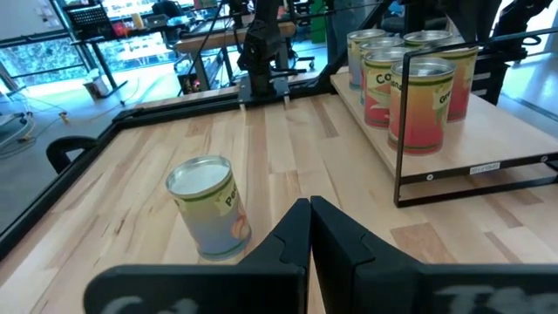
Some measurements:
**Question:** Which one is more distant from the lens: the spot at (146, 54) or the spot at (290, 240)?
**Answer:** The spot at (146, 54).

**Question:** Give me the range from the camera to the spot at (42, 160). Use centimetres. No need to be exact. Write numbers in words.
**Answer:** Two hundred fifty-six centimetres.

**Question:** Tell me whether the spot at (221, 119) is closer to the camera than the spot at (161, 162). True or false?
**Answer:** False.

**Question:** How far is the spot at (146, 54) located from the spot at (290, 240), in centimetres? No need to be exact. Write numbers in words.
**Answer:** Four hundred thirty-seven centimetres.

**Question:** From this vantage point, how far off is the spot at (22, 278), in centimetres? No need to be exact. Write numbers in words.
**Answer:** Thirty-three centimetres.

